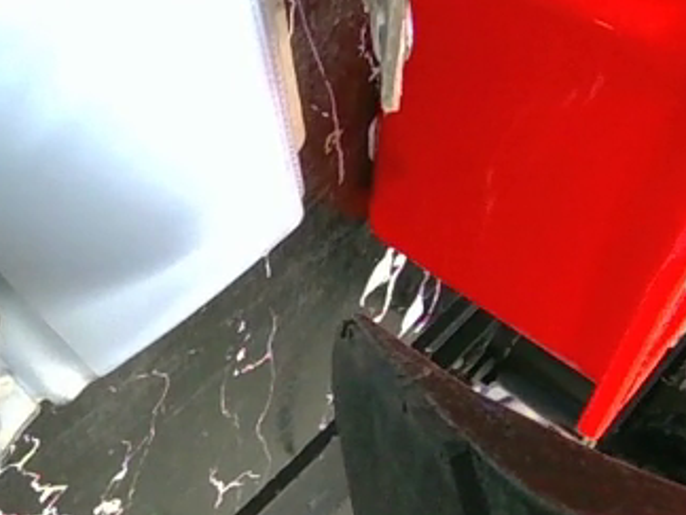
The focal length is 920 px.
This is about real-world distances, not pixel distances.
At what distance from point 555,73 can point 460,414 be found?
0.095 metres

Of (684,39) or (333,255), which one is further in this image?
(333,255)

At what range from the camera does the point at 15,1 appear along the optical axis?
93 mm

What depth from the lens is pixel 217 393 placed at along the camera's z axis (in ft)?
0.818

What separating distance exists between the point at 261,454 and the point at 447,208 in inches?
4.96

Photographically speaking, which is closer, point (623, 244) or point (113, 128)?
point (113, 128)

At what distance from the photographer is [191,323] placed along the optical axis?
21.2cm

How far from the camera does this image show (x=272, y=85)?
0.446ft

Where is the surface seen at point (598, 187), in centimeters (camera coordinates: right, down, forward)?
(4.8, -1.4, 19.0)

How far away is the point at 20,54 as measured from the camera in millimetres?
97

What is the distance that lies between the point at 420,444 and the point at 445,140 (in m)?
0.121

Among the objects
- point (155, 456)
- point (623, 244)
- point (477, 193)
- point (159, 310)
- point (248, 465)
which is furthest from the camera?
point (248, 465)

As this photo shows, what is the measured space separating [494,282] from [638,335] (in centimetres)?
4.0

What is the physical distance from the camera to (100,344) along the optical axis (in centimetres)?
14.6

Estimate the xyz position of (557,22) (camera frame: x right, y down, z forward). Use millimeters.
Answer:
(37, -42, 171)

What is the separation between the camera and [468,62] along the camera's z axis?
0.191m

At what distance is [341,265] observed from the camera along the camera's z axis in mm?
269

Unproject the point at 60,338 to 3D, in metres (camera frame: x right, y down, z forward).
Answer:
(-0.044, 0.013, 0.139)

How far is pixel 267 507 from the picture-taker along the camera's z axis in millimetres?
364

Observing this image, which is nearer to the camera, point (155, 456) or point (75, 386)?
point (75, 386)

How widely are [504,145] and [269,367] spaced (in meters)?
0.105

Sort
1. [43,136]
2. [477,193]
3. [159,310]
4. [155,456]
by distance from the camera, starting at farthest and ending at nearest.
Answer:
[155,456]
[477,193]
[159,310]
[43,136]

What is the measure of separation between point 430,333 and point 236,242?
24.7 centimetres
